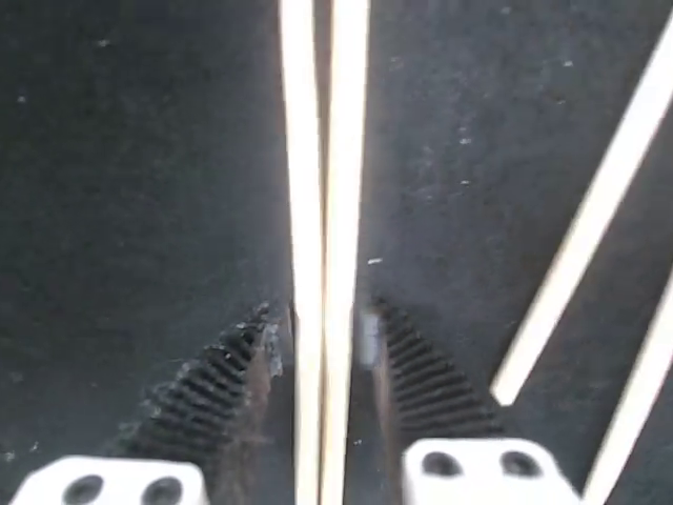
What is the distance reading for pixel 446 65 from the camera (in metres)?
0.098

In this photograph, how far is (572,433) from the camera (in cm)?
13.8

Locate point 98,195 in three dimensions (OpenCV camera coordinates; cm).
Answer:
(-5.1, -1.1, 10.6)

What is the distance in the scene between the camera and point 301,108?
10.1 centimetres

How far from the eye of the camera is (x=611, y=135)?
4.14 inches

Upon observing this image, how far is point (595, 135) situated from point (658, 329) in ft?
0.187

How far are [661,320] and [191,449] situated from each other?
0.118 metres

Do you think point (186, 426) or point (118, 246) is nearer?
point (186, 426)

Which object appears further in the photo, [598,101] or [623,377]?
[623,377]

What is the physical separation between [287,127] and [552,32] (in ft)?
0.187

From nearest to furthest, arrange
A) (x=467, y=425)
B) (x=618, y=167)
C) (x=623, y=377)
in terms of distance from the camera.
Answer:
1. (x=467, y=425)
2. (x=618, y=167)
3. (x=623, y=377)

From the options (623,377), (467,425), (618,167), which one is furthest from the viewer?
(623,377)

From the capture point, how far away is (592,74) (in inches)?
3.93

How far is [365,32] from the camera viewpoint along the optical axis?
0.313 feet

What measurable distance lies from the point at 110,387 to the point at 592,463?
0.140 m

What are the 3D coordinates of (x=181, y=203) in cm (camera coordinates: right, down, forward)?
(-3.4, -0.9, 10.8)

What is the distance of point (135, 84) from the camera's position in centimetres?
9.8

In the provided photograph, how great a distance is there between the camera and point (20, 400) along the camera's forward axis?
0.420 ft

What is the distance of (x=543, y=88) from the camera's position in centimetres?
10.1

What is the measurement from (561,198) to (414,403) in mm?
58

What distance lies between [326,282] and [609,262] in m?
0.069

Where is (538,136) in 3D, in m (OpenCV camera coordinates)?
(0.045, -0.024, 0.105)

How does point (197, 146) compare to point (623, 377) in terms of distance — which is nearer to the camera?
point (197, 146)
